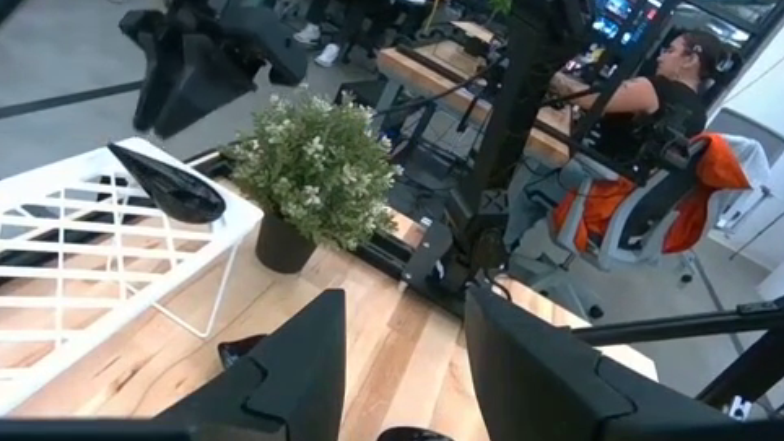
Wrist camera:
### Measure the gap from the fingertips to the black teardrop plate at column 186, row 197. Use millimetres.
340 mm.

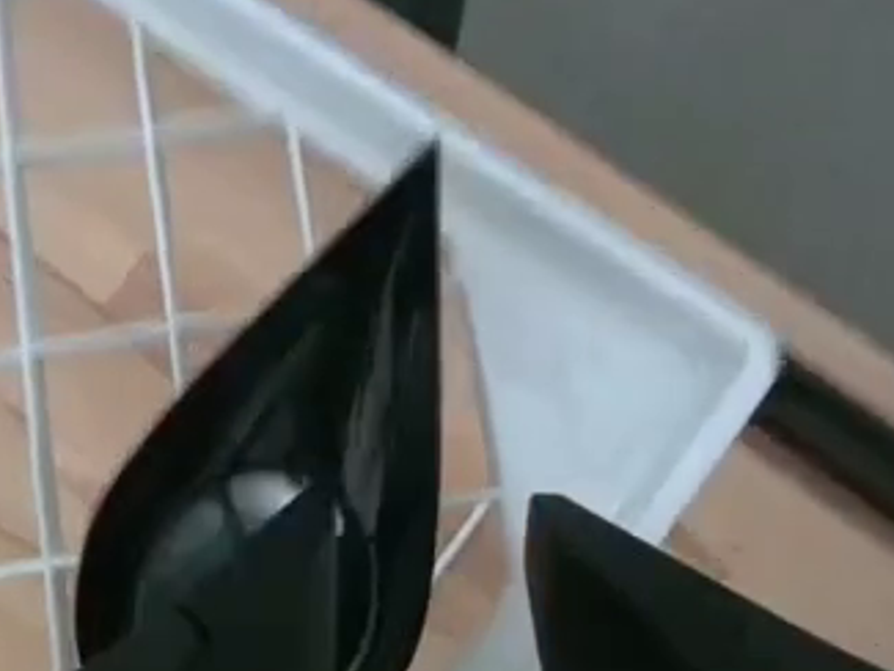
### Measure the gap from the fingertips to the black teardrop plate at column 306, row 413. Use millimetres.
27 mm.

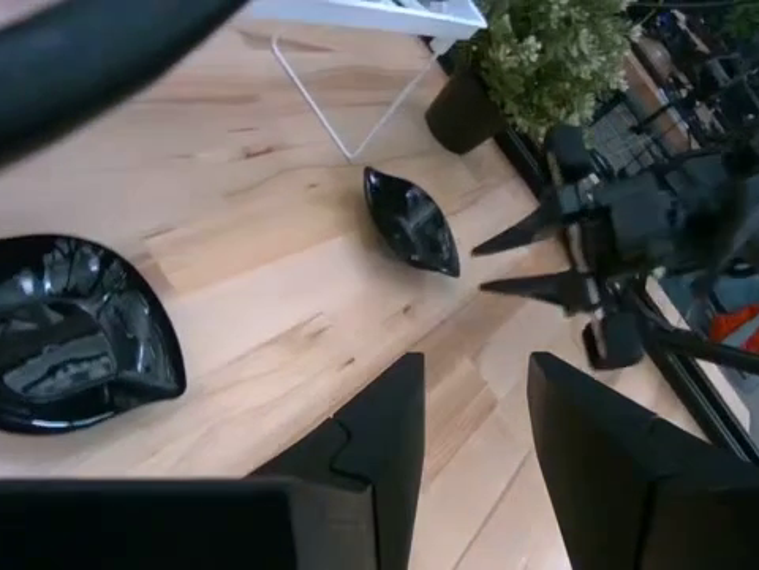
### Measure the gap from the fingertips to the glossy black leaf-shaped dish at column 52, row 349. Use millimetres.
206 mm.

